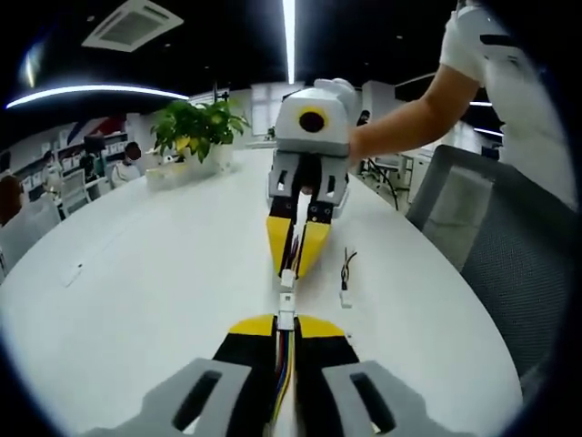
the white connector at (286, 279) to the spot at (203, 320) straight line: 84 mm
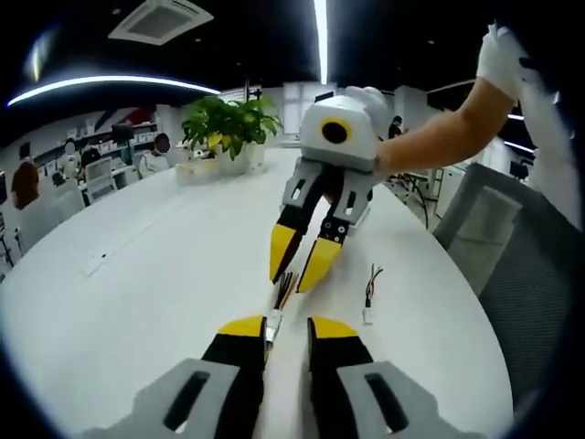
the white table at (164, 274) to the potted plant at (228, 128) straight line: 531 mm
